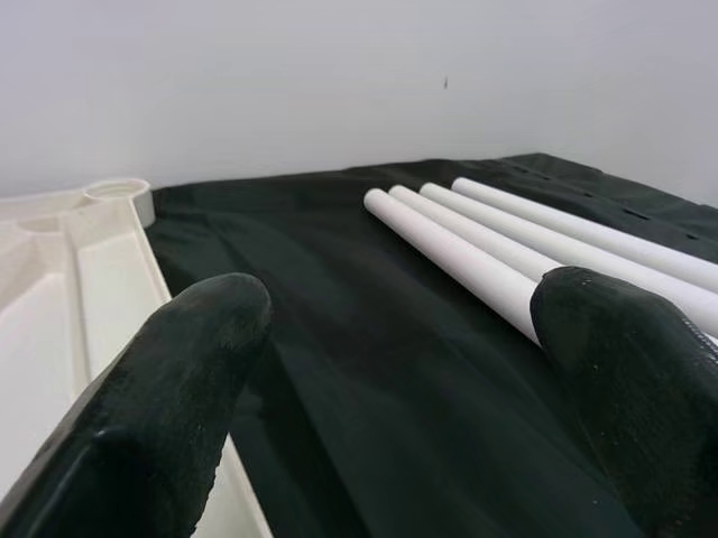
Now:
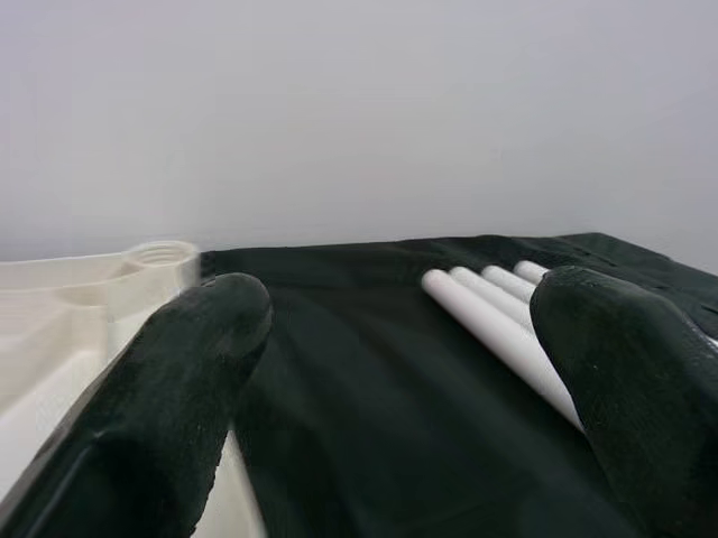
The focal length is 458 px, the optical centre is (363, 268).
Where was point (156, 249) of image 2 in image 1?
[109, 182]
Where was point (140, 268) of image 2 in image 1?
[96, 201]
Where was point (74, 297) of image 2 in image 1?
[36, 230]
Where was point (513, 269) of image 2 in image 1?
[450, 186]
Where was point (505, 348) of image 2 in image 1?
[431, 247]
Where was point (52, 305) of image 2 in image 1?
[16, 238]
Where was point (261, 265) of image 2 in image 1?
[213, 196]
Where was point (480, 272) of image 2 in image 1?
[419, 190]
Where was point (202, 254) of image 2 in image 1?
[155, 186]
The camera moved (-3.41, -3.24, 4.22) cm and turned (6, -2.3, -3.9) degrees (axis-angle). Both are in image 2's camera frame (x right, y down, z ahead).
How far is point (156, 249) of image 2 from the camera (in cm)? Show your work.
Match in image 1: (109, 182)
Lens distortion: small
Without the rotation = (109, 182) rotated by (-6, 2.3, 3.9) degrees = (141, 216)
Parallax in y = 216 - 249 = -33 px
Pixels from centre = 216 - 268 = -52 px
Depth = (focal length × move down - pixels from centre × move ahead) / parallax = (458 × (-3.24) - (-52) × 4.22) / (-33) = (-1483.92 - (-219.44)) / (-33) = -1264.48 / (-33) = 38.3 cm
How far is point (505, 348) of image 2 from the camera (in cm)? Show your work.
Match in image 1: (431, 247)
Lens distortion: small
Without the rotation = (431, 247) rotated by (-6, 2.3, 3.9) degrees = (450, 300)
Parallax in x = 450 - 505 = -55 px
Pixels from centre = 450 - 363 = 87 px
Depth = (focal length × move right - pixels from centre × move ahead) / parallax = (458 × (-3.41) - 87 × 4.22) / (-55) = (-1561.78 - 367.14) / (-55) = -1928.92 / (-55) = 35.1 cm
